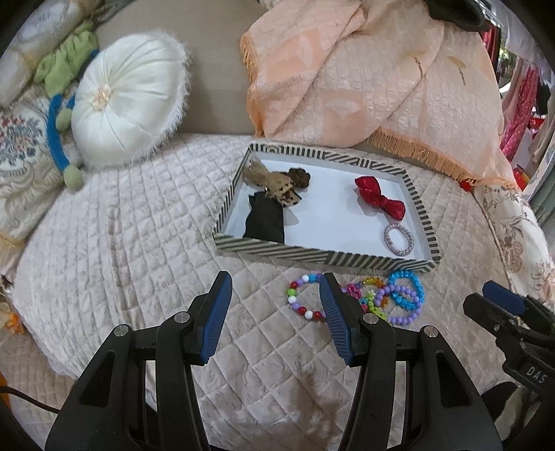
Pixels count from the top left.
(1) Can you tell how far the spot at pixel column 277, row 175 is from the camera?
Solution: approximately 30.9 cm
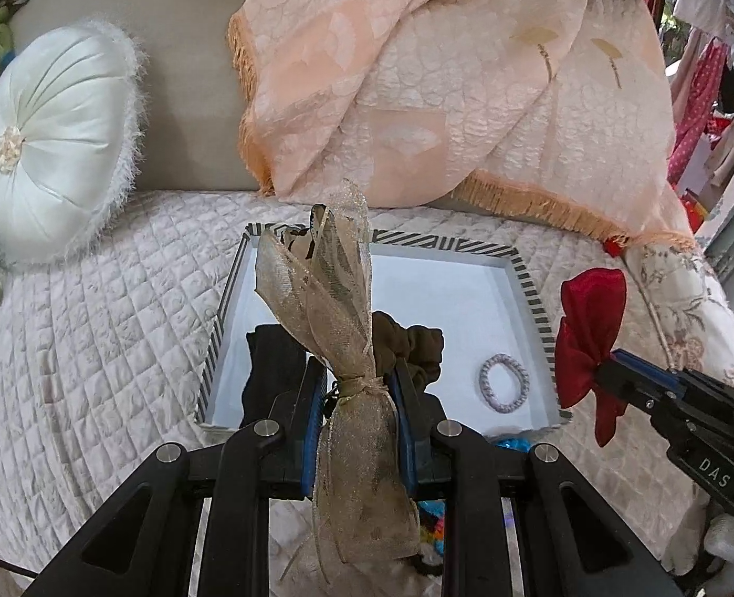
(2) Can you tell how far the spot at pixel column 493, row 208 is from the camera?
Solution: approximately 43.5 cm
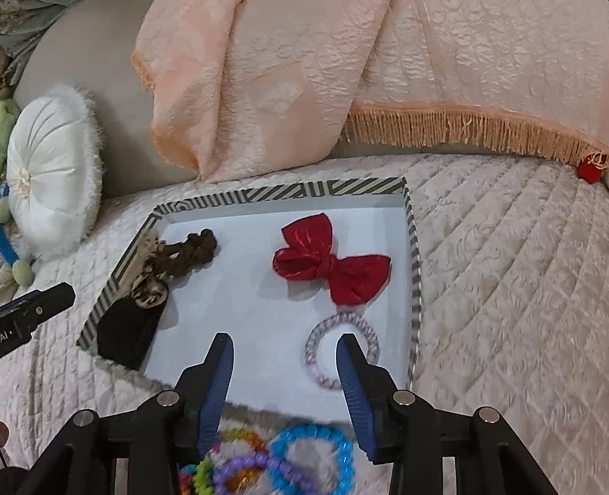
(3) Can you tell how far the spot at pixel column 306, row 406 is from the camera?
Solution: approximately 18.7 cm
